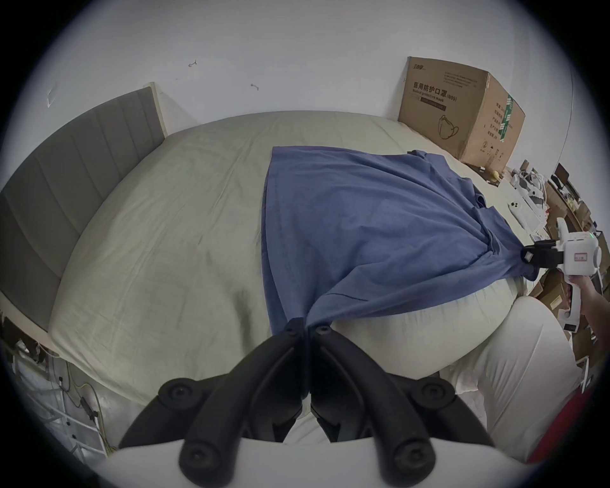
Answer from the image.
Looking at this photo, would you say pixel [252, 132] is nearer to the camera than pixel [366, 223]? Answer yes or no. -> No
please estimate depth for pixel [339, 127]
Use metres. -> 0.618 m
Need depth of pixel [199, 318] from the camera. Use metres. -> 0.182 m
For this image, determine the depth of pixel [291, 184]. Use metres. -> 0.326 m
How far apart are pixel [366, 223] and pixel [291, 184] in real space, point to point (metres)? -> 0.157 m
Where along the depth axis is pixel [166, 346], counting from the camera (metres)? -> 0.154 m
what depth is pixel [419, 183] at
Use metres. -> 0.346 m
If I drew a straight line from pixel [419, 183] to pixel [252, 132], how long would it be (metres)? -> 0.581 m
